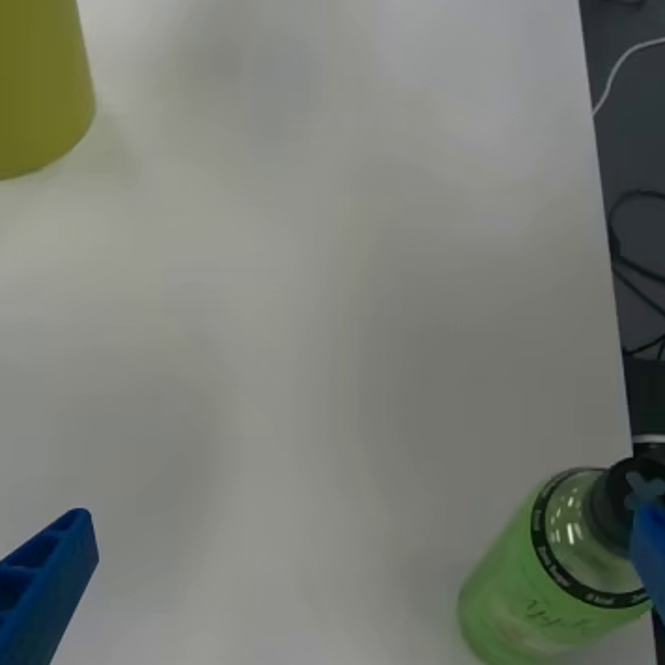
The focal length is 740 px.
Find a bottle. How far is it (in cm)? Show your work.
Pixel: (566, 566)
Edges: (515, 514), (584, 641)
Size in the image = √((584 − 515)² + (641 − 514)²) = 145 px
Physical size ≈ 5.8 cm
Depth = focal length × physical size / size in the image = 740 × 5.8 / 145 = 29.6 cm
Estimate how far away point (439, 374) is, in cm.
50.8
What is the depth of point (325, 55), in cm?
68.7
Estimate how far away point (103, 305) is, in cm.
52.2
